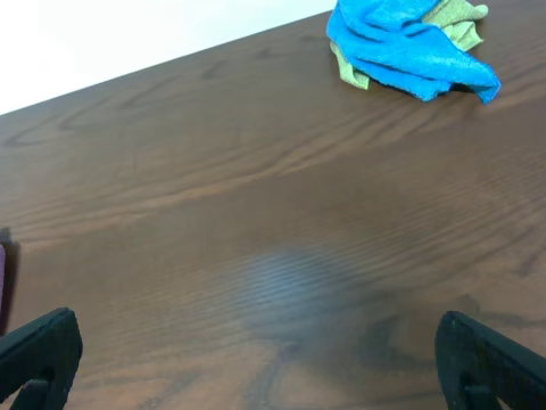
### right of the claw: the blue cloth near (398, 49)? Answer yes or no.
yes

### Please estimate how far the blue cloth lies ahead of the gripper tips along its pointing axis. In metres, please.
around 0.393 m

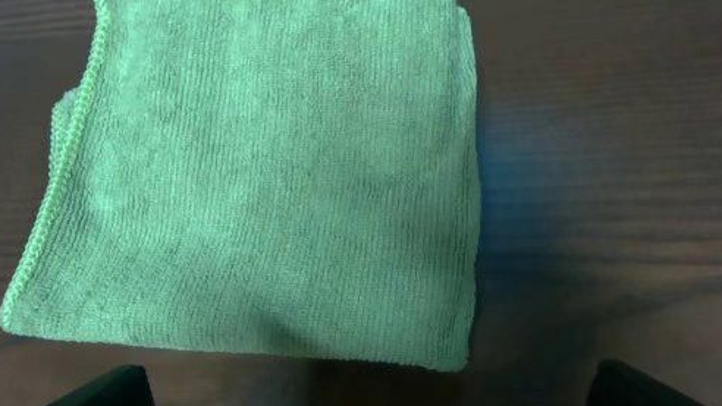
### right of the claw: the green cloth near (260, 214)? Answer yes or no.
no

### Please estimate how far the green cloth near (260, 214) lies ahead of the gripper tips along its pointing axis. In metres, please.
around 0.071 m

